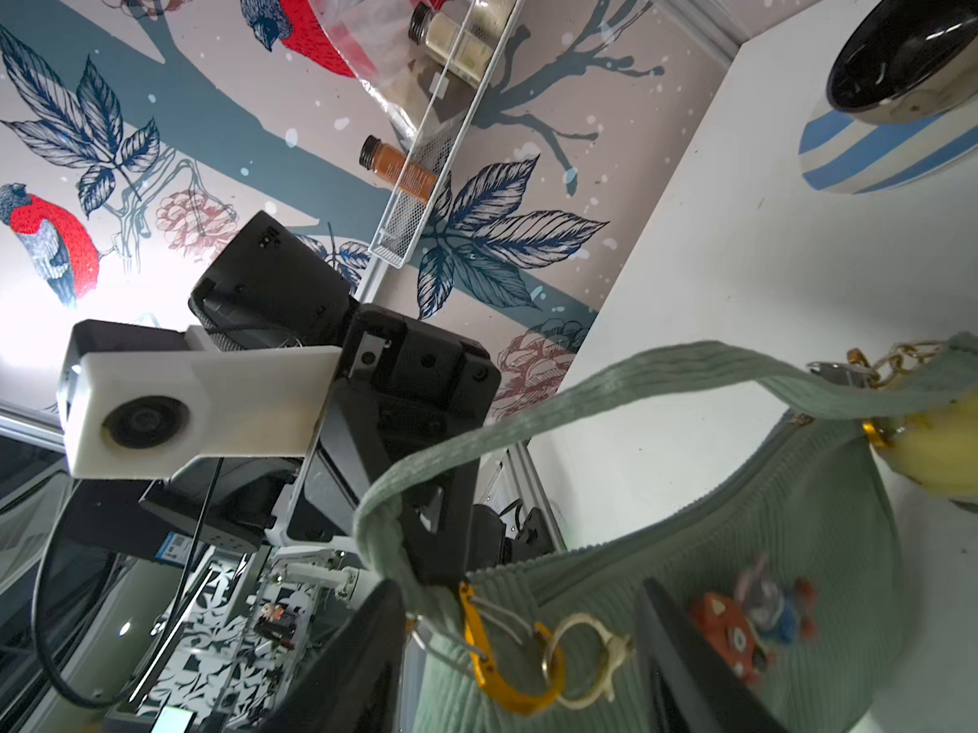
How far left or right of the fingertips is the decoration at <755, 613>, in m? Right by 0.093m
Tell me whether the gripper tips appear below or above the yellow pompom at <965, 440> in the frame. Below
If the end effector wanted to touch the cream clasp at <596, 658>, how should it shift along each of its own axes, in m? Right by 0.023m, down by 0.041m, forward by 0.012m
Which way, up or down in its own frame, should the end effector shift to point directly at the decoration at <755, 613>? Down
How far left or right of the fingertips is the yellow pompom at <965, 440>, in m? Right by 0.188m
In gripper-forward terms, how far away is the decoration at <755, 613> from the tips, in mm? 43mm
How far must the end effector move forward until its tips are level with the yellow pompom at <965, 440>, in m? 0.082m
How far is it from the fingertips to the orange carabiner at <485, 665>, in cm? 2.6cm
